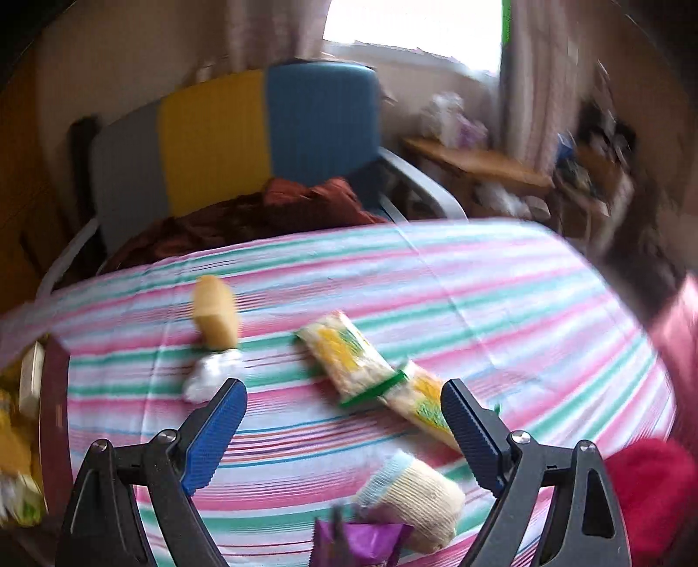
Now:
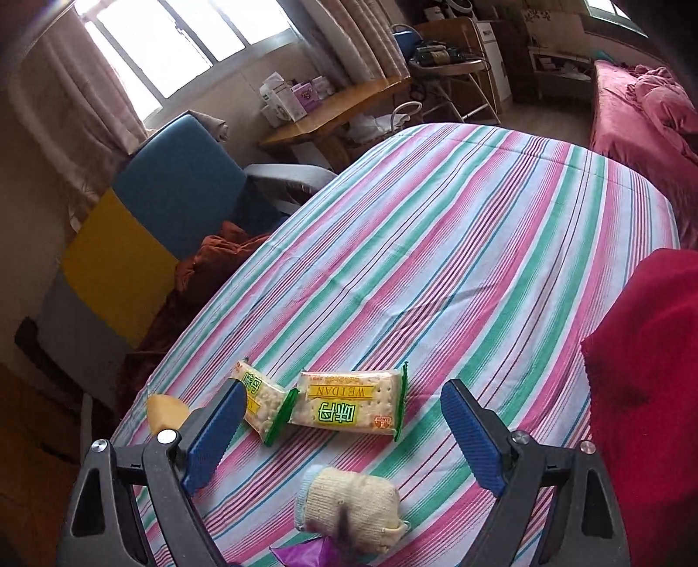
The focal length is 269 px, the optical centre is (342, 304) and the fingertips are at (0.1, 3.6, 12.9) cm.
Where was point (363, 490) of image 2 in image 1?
[452, 489]
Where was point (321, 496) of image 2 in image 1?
[414, 483]
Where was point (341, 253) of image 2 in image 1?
[465, 286]
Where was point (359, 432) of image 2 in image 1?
[440, 439]
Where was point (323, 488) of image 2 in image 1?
[419, 476]
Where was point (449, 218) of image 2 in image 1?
[550, 323]
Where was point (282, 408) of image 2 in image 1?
[382, 383]
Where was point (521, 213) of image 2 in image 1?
[592, 354]
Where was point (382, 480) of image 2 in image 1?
[453, 484]
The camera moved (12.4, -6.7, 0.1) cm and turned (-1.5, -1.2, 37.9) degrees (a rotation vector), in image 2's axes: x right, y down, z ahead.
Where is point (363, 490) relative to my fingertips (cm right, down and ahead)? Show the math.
In image 1: (452, 489)
Lens distortion: too large to triangulate
Depth by eye ≈ 13.9 cm
Right of the camera ≈ 1.3 cm
Down from the camera ≈ 11.7 cm
Offset = (right, down, depth) - fingertips = (1.3, 11.7, 13.9) - (0.1, 3.6, 12.9) = (1.2, 8.1, 1.0) cm
Between the fingers? no
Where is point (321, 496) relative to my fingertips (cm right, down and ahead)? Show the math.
In image 1: (414, 483)
Lens distortion: too large to triangulate
Depth by eye ≈ 14.4 cm
Right of the camera ≈ -1.4 cm
Down from the camera ≈ 12.7 cm
Offset = (right, down, depth) - fingertips = (-1.4, 12.7, 14.4) - (0.1, 3.6, 12.9) = (-1.5, 9.1, 1.5) cm
Between the fingers? no
